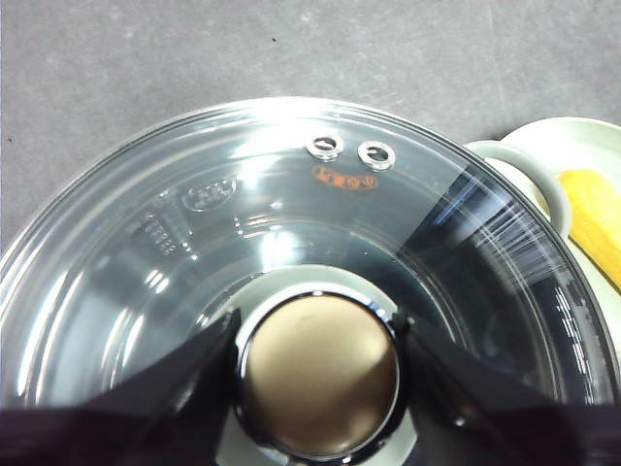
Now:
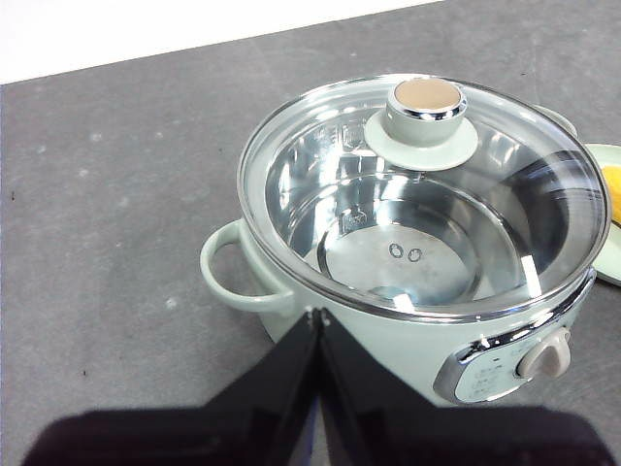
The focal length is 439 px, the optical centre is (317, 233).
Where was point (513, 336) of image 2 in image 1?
out of view
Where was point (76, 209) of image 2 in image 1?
out of view
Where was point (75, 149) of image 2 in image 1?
out of view
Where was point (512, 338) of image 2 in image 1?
out of view
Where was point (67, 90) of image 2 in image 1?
out of view
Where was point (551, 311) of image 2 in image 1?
out of view
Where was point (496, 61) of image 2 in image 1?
out of view
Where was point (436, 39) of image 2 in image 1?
out of view
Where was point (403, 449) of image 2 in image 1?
on the gripper
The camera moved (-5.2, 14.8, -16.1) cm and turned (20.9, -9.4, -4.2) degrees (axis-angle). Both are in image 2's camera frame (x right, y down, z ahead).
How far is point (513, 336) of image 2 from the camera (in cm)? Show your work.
Same point in image 1: out of view, so can't triangulate
Depth by eye ≈ 23.8 cm
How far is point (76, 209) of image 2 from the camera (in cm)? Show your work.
Same point in image 1: out of view, so can't triangulate
Depth by eye ≈ 48.0 cm
